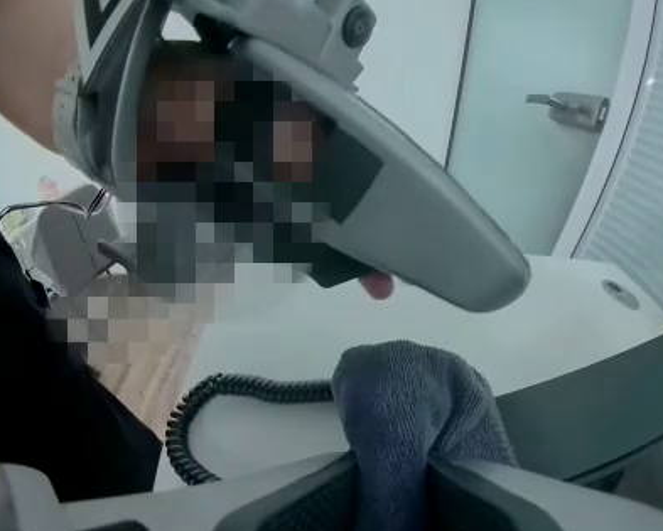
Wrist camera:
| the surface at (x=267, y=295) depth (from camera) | 0.24 metres |
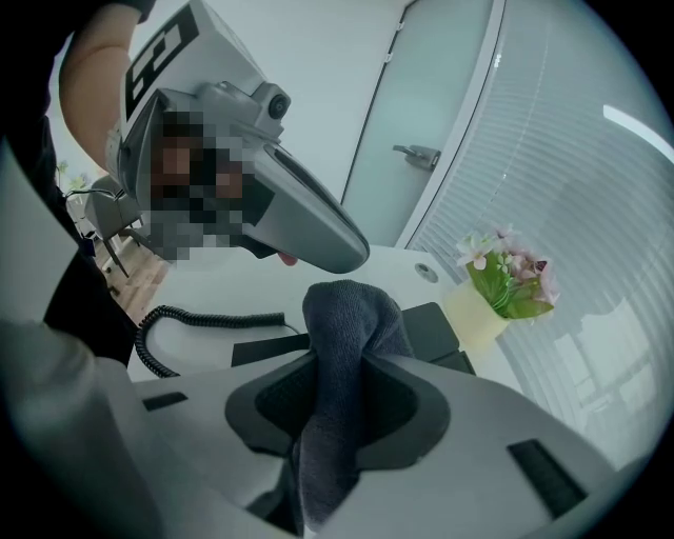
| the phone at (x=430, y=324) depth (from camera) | 0.12 metres |
